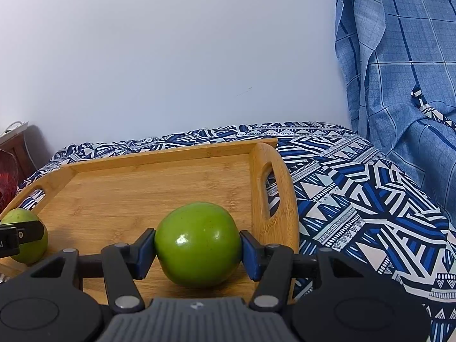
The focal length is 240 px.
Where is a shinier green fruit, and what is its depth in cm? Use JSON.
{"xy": [198, 244], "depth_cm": 11.1}
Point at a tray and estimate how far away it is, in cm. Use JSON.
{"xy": [169, 158], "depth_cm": 35.3}
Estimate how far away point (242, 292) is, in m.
0.14
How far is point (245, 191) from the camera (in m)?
0.25
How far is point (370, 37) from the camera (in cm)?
32.5
